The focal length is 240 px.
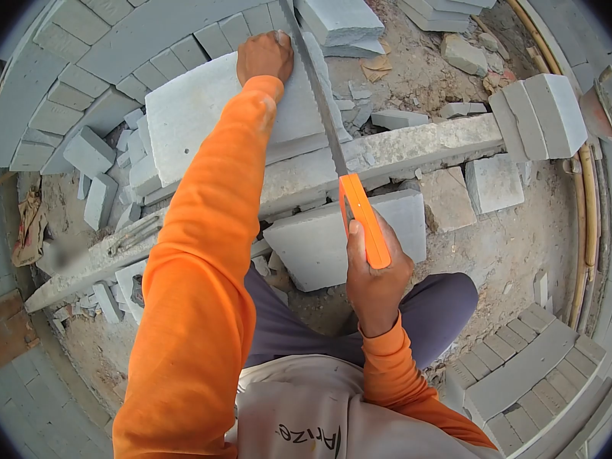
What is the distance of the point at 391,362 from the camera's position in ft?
0.892

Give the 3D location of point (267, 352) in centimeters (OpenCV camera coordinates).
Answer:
(-7.9, 24.8, 42.5)

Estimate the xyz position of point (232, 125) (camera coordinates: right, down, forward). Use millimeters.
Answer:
(-78, -112, 226)

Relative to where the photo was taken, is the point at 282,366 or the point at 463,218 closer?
the point at 282,366

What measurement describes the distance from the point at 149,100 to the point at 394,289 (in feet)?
1.682

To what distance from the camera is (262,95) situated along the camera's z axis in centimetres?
25.5

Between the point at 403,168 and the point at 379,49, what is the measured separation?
404 mm

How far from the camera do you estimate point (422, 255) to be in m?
0.617

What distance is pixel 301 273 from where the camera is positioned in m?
0.612

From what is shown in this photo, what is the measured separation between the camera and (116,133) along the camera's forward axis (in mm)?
686

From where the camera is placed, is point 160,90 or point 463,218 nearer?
point 160,90

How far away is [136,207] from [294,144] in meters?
0.570

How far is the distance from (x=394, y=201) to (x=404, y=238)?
4.18 inches

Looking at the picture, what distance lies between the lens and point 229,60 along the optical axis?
315mm

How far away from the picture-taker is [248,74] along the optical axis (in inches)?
11.38

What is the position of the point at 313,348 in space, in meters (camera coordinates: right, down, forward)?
(0.016, 0.252, 0.454)

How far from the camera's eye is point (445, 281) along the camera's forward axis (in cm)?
44.9

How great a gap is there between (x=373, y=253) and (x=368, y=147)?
303 millimetres

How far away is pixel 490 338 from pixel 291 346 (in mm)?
983

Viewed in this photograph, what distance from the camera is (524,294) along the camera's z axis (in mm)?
741

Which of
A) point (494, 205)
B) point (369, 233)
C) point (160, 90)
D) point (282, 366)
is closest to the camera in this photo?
point (369, 233)

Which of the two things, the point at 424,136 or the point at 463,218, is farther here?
the point at 463,218

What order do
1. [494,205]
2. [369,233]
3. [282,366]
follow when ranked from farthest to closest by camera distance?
[494,205]
[282,366]
[369,233]
